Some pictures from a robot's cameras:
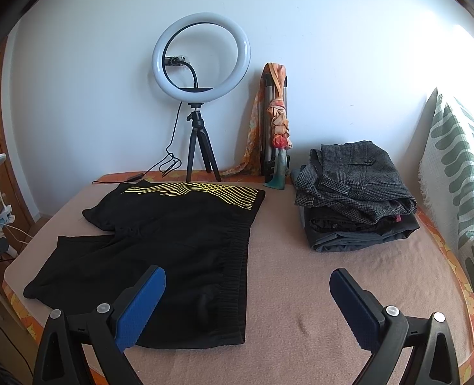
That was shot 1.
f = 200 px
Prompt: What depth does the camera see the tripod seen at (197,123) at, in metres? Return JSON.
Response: {"result_m": 0.48}

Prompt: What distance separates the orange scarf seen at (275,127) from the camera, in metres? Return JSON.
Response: {"result_m": 0.45}

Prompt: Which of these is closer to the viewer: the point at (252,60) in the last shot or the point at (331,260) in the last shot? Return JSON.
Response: {"result": "point at (331,260) in the last shot"}

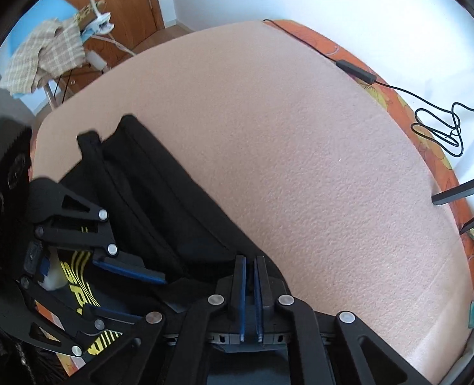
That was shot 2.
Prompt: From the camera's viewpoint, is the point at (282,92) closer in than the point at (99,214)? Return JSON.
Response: {"result": false}

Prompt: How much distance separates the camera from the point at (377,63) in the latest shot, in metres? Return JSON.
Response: {"result_m": 0.24}

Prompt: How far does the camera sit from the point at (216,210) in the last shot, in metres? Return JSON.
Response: {"result_m": 0.15}

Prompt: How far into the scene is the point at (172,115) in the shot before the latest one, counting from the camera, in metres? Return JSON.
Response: {"result_m": 0.55}

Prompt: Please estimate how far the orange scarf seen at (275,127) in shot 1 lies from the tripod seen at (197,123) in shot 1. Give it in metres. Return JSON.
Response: {"result_m": 0.20}

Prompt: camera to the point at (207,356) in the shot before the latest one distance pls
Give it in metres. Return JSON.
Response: {"result_m": 0.17}

